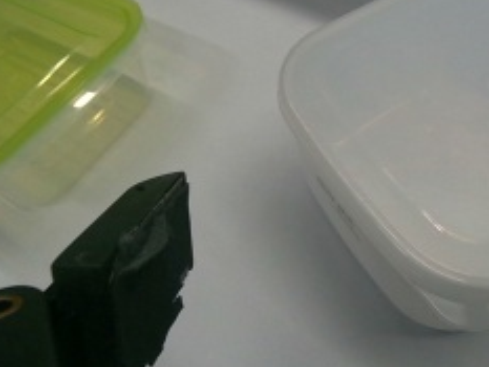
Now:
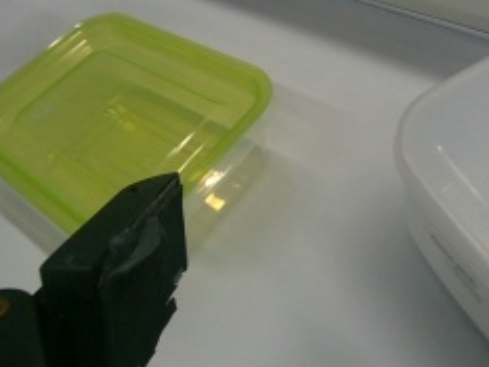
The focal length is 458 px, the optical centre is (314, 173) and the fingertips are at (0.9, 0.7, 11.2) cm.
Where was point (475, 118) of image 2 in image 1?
[361, 63]
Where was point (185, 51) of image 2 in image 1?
out of view
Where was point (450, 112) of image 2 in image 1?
[334, 55]
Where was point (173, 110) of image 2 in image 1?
[41, 44]
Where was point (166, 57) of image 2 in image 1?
out of view
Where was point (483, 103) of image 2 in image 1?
[370, 48]
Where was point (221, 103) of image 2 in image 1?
[90, 35]
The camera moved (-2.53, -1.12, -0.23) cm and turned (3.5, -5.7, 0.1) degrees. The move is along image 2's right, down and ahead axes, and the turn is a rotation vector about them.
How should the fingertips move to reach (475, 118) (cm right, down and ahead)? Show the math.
Same point in image 1: (361, 63)
Lens distortion: small
Without the rotation = (361, 63) rotated by (-3.5, 5.7, -0.1) degrees = (407, 91)
Disparity in x = 407 - 475 = -68 px
Pixels from centre = 407 - 314 = 93 px
Depth = (focal length × move right - pixels from centre × move ahead) / disparity = (458 × (-2.53) - 93 × (-0.23)) / (-68) = (-1158.74 - (-21.39)) / (-68) = -1137.35 / (-68) = 16.7 cm
Right of the camera = (x - centre x) × depth / focal length = (475 - 314) × 16.7 / 458 = 5.9 cm
Down from the camera = (y - centre y) × depth / focal length = (118 - 173) × 16.7 / 458 = -2.0 cm
From the fingertips = (right, down, depth) - fingertips = (5.9, -2.0, 16.7) - (0.9, 0.7, 11.2) = (5.0, -2.7, 5.5) cm
If I closed now, would that point be between the fingertips? no
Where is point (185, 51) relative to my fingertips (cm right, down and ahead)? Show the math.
Same point in image 1: out of view, so can't triangulate
Depth ≈ 23.8 cm
Right of the camera = (x - centre x) × depth / focal length = (185 - 314) × 23.8 / 458 = -6.7 cm
Down from the camera = (y - centre y) × depth / focal length = (51 - 173) × 23.8 / 458 = -6.3 cm
From the fingertips = (right, down, depth) - fingertips = (-6.7, -6.3, 23.8) - (0.9, 0.7, 11.2) = (-7.6, -7.0, 12.6) cm
If I closed now, would that point be between the fingertips? no
